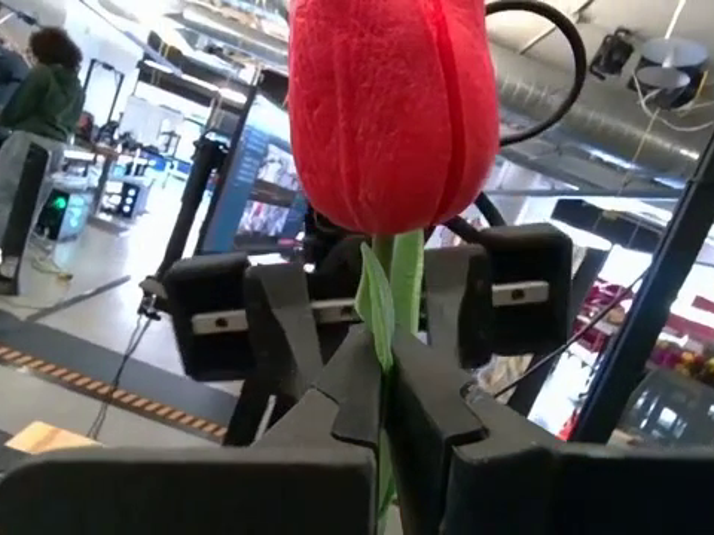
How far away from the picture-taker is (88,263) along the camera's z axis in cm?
398.5

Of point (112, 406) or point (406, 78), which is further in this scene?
point (112, 406)

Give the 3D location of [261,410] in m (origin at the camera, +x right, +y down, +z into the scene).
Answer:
(-0.241, 0.359, 1.191)

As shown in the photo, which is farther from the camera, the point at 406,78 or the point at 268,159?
the point at 268,159

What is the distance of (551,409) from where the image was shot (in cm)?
389.2

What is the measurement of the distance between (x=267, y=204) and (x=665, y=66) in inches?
75.86

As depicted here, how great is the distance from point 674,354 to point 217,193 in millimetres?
3756

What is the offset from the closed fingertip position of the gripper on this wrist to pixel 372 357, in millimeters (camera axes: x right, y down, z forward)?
(-2, -4, -23)

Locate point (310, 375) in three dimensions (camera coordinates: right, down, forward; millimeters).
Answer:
(-16, 37, 166)

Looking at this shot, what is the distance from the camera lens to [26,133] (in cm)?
293.1

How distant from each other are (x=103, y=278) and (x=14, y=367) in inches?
64.62

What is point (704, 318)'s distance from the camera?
4.049 meters

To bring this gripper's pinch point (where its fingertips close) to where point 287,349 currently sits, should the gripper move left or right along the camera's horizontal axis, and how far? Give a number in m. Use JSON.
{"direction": "left", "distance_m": 0.031}

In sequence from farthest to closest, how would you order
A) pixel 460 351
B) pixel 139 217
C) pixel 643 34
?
pixel 139 217 > pixel 643 34 > pixel 460 351

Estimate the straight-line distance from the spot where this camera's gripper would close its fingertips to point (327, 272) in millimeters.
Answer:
122

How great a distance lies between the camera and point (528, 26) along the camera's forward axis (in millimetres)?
3728

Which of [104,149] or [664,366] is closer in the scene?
[664,366]

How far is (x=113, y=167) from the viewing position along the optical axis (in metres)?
5.042

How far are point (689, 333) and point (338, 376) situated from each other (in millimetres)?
4744

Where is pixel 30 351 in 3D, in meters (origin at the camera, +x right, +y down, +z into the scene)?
(-1.729, 0.445, 2.442)

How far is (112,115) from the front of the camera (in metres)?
4.944

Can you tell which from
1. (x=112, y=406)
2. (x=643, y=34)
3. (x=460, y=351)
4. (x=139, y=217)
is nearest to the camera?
(x=460, y=351)

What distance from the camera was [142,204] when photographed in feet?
17.070

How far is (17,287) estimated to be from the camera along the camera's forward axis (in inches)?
118.93

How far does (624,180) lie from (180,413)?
4.172 metres

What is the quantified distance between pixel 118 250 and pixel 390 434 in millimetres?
5107

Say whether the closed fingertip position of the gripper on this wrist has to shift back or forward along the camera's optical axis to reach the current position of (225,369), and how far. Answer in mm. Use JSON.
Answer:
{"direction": "forward", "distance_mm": 123}
